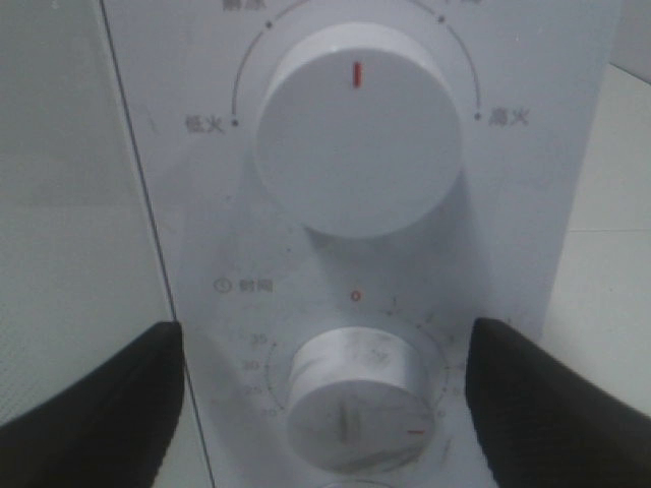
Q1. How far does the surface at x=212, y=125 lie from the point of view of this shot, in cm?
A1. 10.4

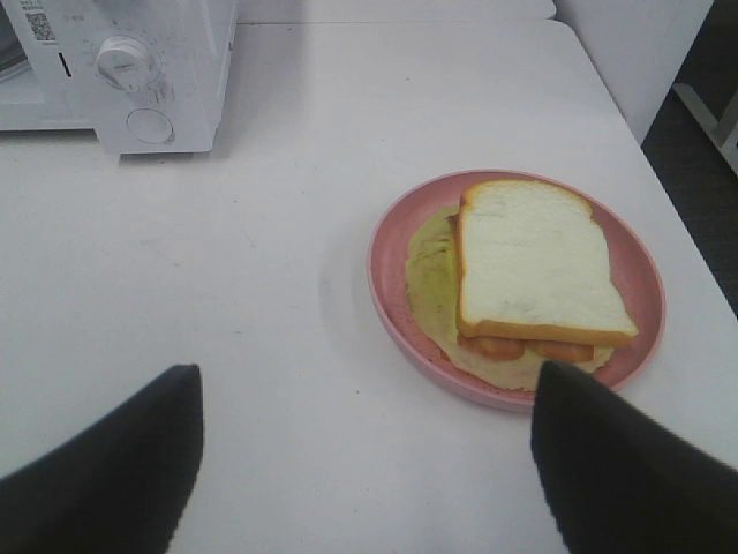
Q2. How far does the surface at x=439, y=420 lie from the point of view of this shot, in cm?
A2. 37.2

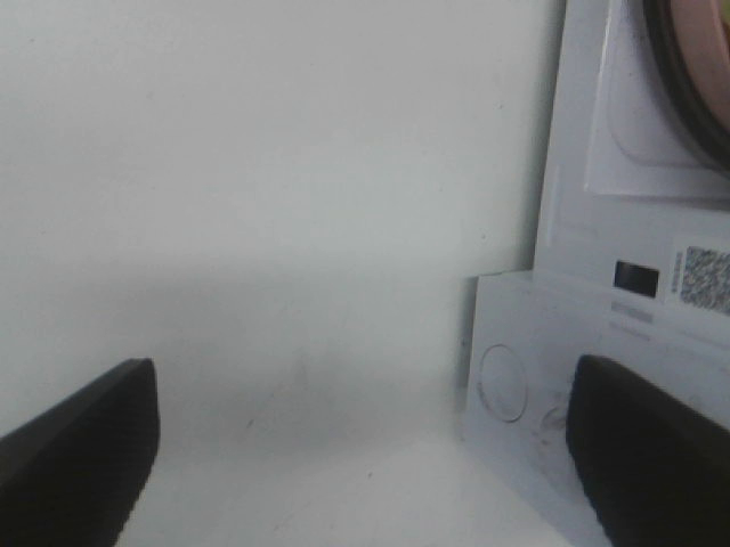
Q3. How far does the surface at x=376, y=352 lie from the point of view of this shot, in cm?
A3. 29.5

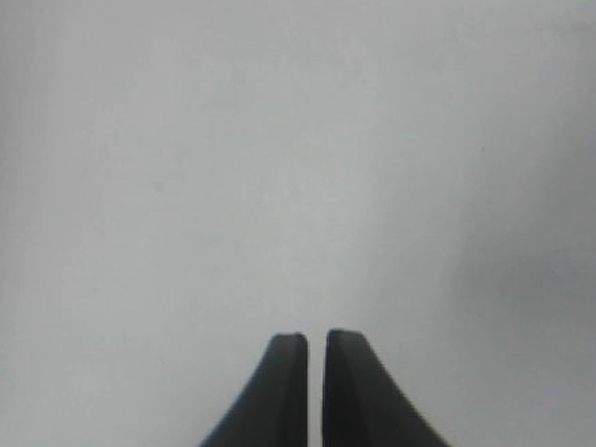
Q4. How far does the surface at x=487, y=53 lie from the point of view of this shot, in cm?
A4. 20.0

